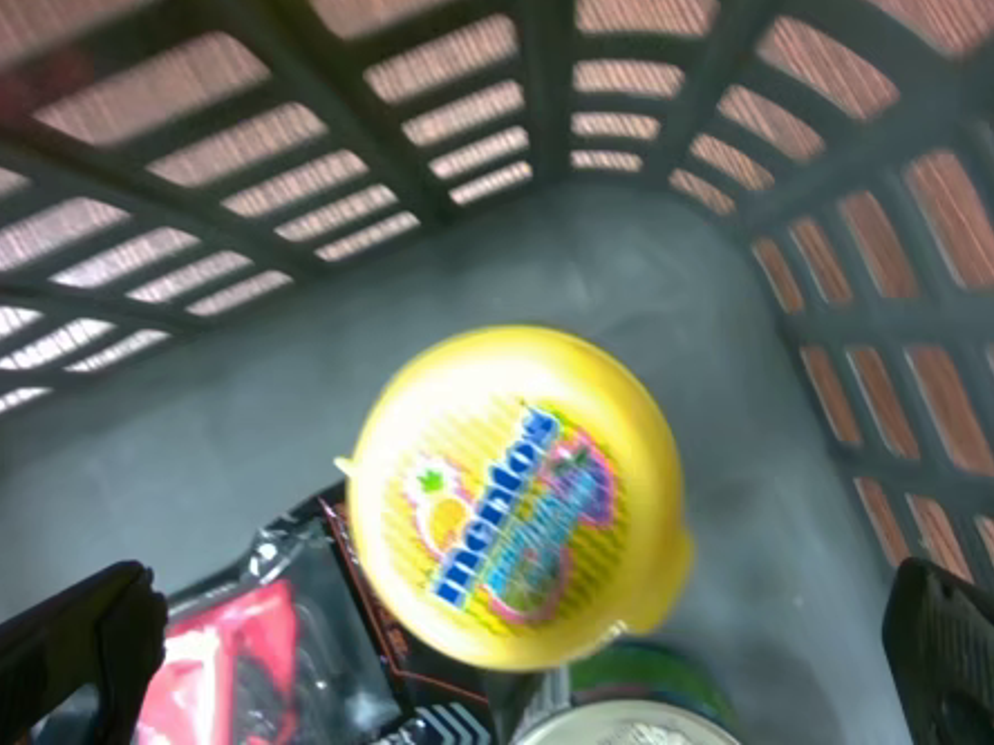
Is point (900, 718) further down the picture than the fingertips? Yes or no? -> Yes.
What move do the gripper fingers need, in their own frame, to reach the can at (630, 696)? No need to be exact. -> Reaching the can at (630, 696) means the fingers travel 1 in right, 3 in down and 2 in forward.
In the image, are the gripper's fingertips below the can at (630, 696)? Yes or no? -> No.
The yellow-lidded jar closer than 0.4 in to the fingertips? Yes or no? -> no
